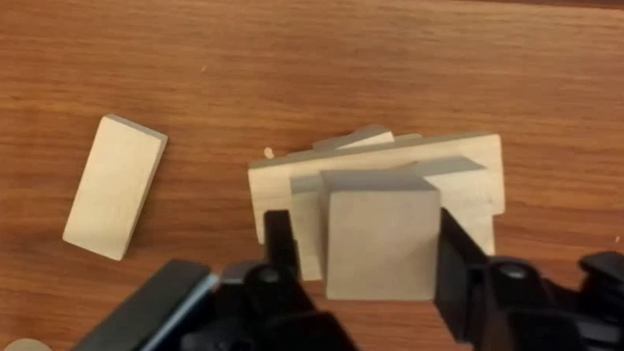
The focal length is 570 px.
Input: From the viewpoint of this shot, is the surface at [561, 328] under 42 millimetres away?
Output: no
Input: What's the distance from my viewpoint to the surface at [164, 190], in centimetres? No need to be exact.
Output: 26 centimetres
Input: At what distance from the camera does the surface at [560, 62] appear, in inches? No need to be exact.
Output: 10 inches
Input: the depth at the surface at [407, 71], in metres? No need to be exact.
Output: 0.25 metres
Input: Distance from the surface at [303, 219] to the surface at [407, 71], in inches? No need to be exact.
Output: 4 inches
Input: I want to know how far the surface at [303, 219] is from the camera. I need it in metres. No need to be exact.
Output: 0.18 metres
